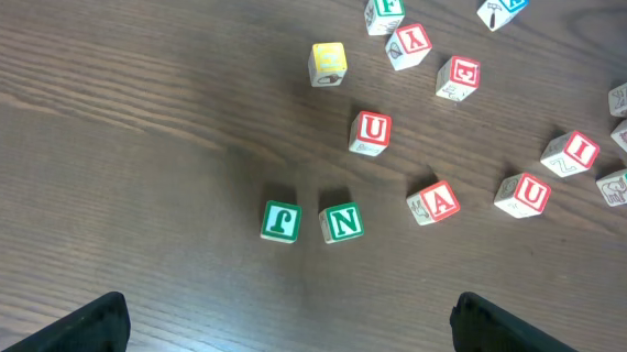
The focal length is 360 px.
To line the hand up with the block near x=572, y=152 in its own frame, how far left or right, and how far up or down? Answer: 10.9 inches right / 1.9 inches down
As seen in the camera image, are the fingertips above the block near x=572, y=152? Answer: no
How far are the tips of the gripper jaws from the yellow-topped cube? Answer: 11.5 inches
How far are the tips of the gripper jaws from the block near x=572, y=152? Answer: 14.9 inches
